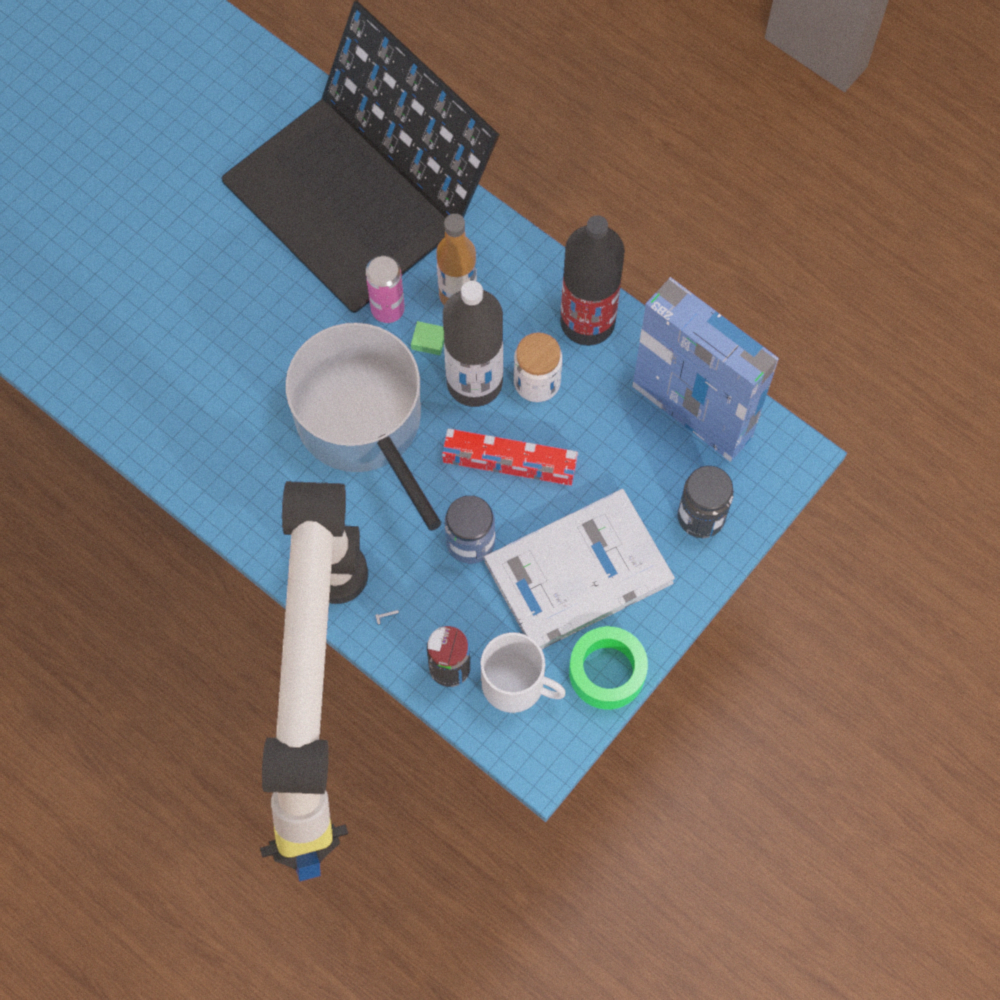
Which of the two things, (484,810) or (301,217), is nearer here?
(301,217)

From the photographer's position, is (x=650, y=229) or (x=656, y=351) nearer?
(x=656, y=351)

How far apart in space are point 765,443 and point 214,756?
1.256 meters

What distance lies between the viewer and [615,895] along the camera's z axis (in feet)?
11.288

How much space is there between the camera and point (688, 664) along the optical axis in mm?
3593

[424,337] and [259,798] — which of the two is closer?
[424,337]

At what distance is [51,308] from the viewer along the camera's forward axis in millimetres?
3001

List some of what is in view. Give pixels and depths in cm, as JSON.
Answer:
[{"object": "jar", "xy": [705, 502], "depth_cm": 274.9}, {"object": "mug", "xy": [515, 673], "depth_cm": 278.7}]

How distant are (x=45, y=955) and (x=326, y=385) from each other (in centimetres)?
122.3

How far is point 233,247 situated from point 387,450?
19.36 inches

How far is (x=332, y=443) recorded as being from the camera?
9.180 feet

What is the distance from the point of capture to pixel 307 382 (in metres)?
2.948

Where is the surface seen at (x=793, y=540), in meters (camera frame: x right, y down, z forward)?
(0.570, 0.079, 3.681)

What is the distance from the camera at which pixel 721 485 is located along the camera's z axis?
2759 mm

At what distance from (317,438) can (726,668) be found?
1.129 meters

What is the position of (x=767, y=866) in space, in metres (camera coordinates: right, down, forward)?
(0.488, 0.669, 3.459)

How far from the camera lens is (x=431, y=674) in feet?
9.082

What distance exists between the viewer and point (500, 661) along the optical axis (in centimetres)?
279.3
